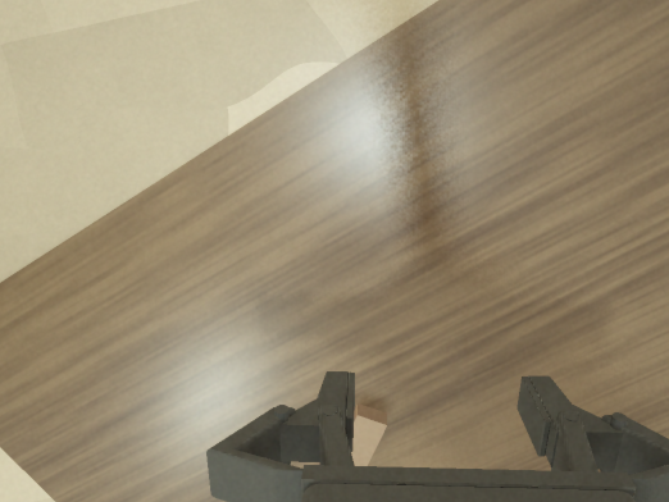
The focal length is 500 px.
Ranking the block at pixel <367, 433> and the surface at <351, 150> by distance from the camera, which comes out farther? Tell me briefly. Probably the block at pixel <367, 433>.
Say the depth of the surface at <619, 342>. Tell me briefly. Approximately 24.4 centimeters.
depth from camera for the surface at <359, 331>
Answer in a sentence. It's 25.2 centimeters away.
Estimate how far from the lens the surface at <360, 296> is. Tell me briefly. Maybe 24.6 centimeters.
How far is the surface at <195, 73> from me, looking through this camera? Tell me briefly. Somewhere near 21.8 centimeters.
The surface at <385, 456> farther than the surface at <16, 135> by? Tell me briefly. 4.4 centimeters, approximately.
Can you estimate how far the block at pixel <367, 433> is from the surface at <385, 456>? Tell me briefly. About 2.7 centimeters.
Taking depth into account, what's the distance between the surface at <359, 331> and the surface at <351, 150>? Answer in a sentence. It comes to 9.0 centimeters.
